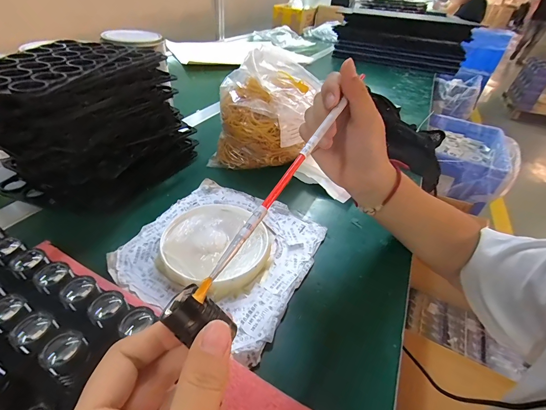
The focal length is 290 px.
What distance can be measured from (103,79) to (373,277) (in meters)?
0.375

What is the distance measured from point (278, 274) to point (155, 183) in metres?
0.233

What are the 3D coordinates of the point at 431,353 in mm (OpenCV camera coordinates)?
(352, 331, 646)

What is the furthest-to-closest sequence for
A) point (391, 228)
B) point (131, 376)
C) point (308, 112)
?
point (391, 228) → point (308, 112) → point (131, 376)

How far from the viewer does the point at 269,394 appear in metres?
0.220

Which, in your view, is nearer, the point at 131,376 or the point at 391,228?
the point at 131,376

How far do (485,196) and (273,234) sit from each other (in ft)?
4.033

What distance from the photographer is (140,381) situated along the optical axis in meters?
0.140

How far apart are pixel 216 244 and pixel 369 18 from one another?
1190mm

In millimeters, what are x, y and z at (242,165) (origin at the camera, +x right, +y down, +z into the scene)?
(-51, -66, 473)

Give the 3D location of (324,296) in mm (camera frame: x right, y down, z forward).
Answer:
(55, 98, 308)

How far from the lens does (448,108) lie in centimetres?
215.6

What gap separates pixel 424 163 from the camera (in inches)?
20.97

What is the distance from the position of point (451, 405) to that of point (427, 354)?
0.097 metres

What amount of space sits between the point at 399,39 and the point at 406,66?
0.107 metres

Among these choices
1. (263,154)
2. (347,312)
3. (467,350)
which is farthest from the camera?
(467,350)

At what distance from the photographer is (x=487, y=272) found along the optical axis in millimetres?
315

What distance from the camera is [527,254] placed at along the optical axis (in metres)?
0.295

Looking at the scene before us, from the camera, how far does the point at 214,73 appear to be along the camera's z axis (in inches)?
35.70

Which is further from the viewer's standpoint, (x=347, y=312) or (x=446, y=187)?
(x=446, y=187)

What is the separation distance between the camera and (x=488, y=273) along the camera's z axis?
31.4cm

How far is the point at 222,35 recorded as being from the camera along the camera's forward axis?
4.214 feet
